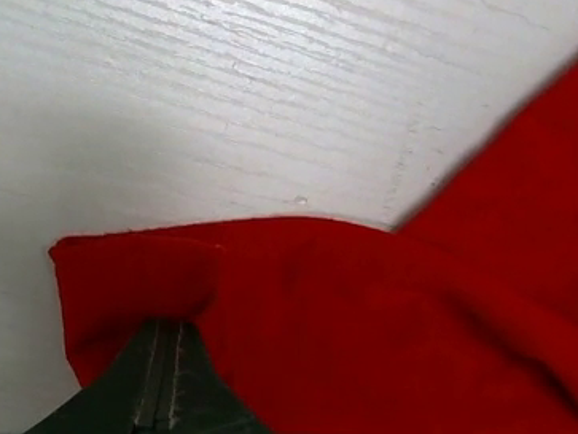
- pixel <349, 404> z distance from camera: 6.4 inches.
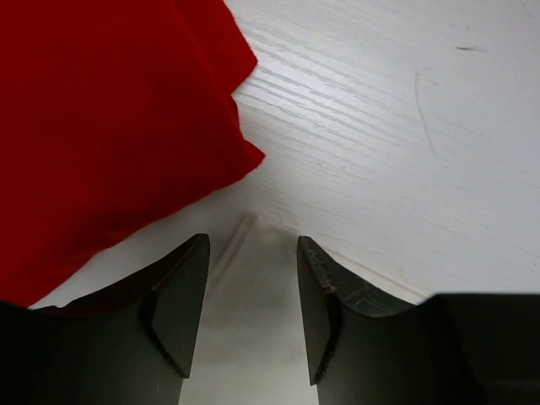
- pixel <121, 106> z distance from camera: 4.5 inches.
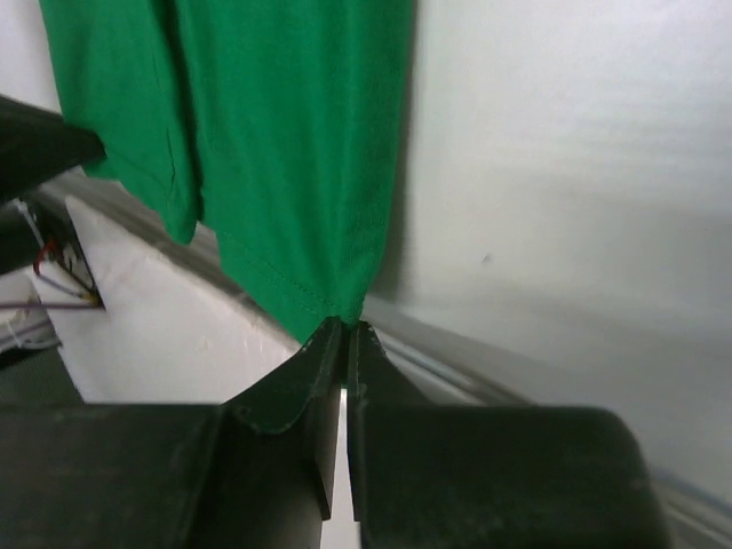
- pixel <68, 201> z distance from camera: 13.8 inches.
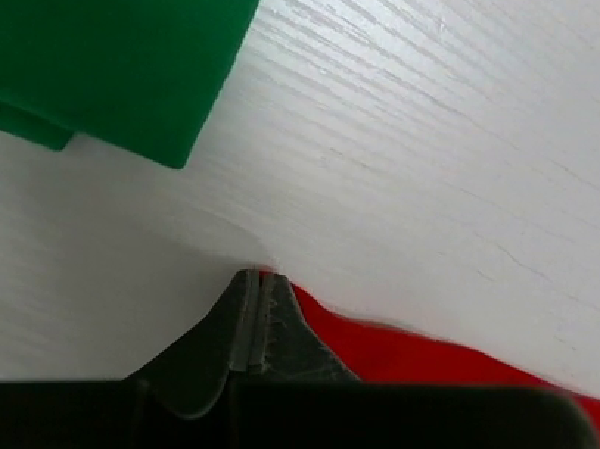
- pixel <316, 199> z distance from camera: 5.8 inches.
